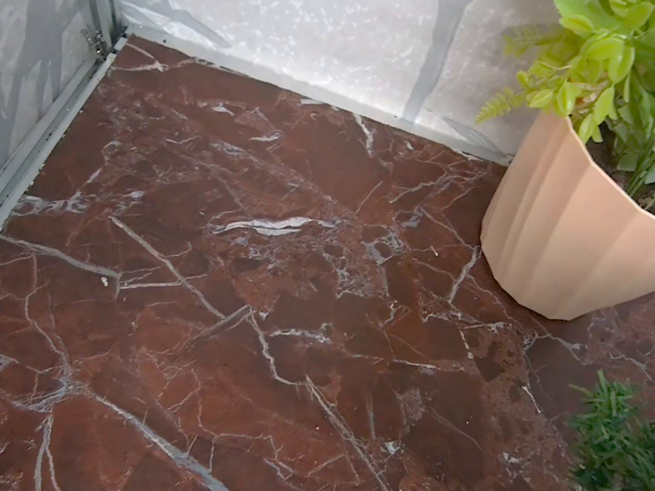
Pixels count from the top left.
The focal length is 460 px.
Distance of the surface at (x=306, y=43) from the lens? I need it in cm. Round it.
about 57cm

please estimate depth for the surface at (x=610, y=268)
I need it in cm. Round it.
about 38cm

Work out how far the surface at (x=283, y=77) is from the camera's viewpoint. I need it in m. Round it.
about 0.58m

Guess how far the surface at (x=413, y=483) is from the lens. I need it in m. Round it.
about 0.37m

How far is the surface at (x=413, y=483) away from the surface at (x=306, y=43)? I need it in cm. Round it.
about 47cm

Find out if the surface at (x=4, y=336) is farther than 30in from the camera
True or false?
false

